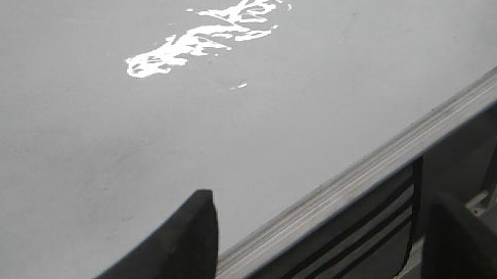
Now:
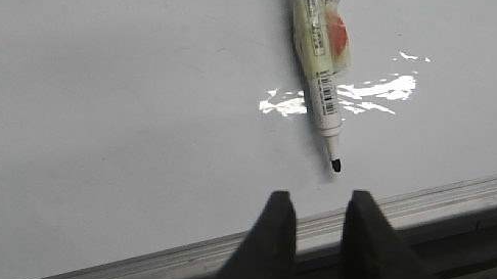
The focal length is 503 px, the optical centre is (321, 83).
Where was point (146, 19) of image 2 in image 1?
out of view
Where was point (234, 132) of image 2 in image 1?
[48, 241]
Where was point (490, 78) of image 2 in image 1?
[319, 74]
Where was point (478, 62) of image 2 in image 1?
[302, 63]
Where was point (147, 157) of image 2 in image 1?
out of view
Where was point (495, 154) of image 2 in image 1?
[345, 147]
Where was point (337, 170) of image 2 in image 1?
hidden
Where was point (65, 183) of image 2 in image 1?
out of view
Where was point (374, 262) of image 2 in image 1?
on the gripper
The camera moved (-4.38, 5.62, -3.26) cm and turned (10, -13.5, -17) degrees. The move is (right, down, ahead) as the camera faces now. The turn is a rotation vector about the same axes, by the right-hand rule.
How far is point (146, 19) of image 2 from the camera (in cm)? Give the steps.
Match in image 1: out of view, so can't triangulate
Depth by eye ≈ 27.1 cm
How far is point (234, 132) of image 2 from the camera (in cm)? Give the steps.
Match in image 1: (48, 241)
Lens distortion: small
Corrected for the turn = (48, 241) rotated by (-10, 13.5, 17) degrees = (131, 252)
Shift in y = 252 − 132 = 120 px
Pixels from centre = 252 − 83 = 169 px
Depth = (focal length × move down − pixels from centre × move ahead) ÷ shift = (503 × 5.62 − 169 × (-3.26)) ÷ 120 = (2826.86 − (-550.94)) ÷ 120 = 3377.8 ÷ 120 = 28.1 cm
